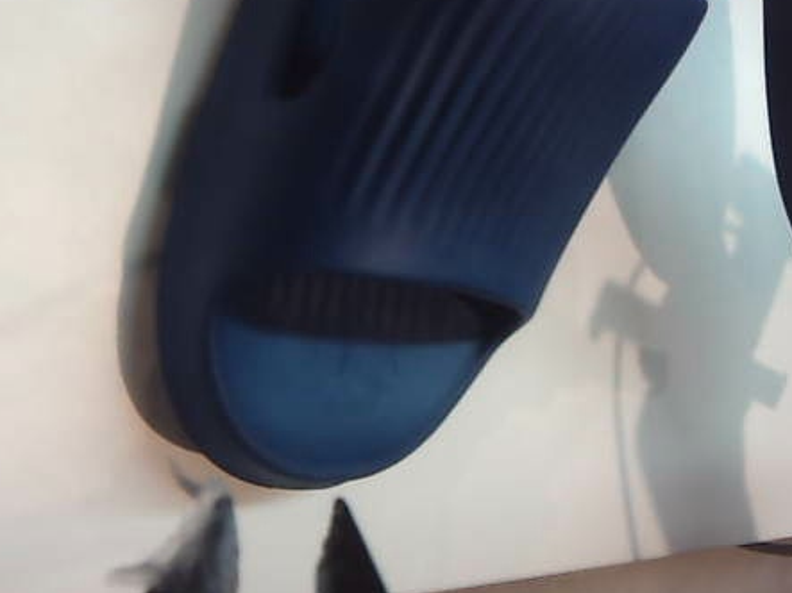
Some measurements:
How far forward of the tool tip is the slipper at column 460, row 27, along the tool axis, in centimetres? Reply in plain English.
The fingertips would draw level with the slipper at column 460, row 27 after a forward move of 10.3 centimetres.
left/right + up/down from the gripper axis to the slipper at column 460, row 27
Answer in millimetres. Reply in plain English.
To center the slipper at column 460, row 27 on the tool axis, the gripper moves 30 millimetres right and 29 millimetres up.
